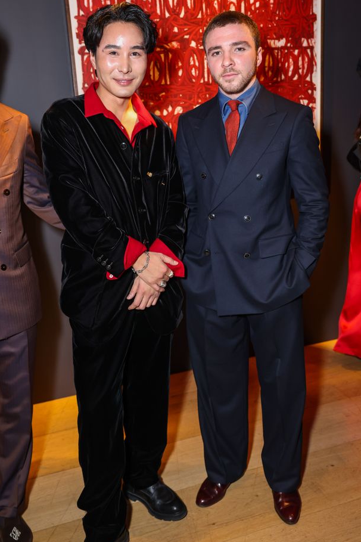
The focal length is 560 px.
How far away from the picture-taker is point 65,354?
3.14 m

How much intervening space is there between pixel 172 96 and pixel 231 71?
3.83 ft

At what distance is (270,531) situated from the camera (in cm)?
206

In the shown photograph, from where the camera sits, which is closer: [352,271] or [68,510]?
[68,510]

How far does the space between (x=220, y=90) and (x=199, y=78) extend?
1.08 m

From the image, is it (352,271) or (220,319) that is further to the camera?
(352,271)

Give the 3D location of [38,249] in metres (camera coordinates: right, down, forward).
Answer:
(-0.76, -0.11, 2.97)

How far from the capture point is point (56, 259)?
3013 millimetres

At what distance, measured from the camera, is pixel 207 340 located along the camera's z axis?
212 cm

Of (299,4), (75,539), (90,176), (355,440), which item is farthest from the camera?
(299,4)

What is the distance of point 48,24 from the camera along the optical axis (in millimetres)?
2701

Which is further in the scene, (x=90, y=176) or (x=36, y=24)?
(x=36, y=24)

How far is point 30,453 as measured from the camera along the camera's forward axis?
2.13 metres

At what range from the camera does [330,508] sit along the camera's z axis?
217 centimetres

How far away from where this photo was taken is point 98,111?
1771mm

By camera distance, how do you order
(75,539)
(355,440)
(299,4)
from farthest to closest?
(299,4), (355,440), (75,539)

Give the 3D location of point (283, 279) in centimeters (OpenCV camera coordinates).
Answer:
(36, 3, 196)

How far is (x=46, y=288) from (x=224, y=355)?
4.22 ft

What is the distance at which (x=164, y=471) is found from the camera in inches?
96.8

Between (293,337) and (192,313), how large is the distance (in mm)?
397

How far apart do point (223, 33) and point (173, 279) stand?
843 mm

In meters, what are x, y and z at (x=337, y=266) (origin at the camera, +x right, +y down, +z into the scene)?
(1.03, -0.03, 3.67)

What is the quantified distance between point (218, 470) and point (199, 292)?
0.76 metres
